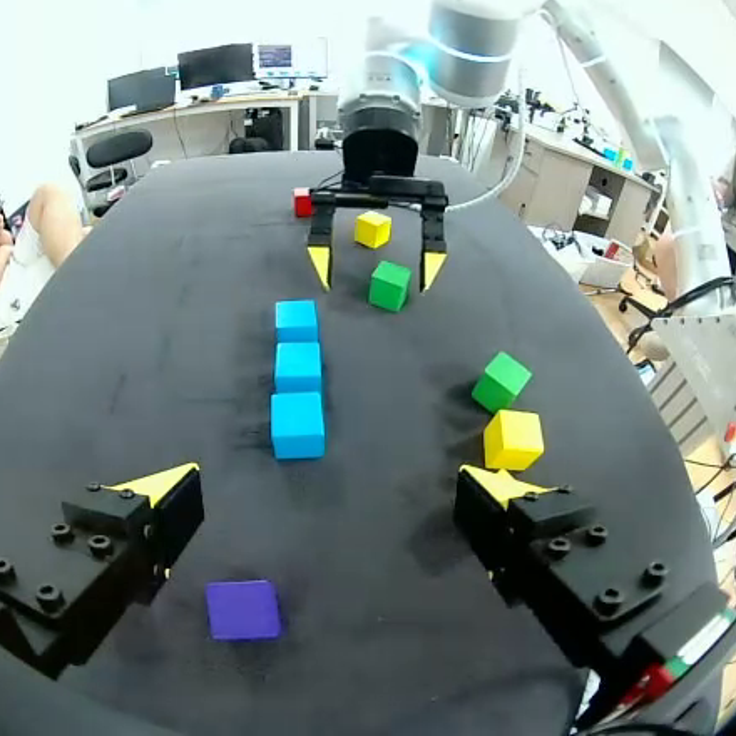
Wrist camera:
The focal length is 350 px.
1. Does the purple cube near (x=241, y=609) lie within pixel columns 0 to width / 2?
yes
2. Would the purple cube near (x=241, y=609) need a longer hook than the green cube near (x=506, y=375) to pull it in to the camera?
no
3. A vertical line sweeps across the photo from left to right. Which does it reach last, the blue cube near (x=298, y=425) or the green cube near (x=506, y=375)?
the green cube
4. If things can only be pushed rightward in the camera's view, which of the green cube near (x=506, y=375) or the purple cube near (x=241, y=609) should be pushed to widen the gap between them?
the green cube
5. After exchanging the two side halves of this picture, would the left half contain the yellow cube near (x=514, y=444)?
yes
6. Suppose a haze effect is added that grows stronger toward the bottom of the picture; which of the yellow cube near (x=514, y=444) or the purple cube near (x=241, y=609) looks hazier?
the purple cube
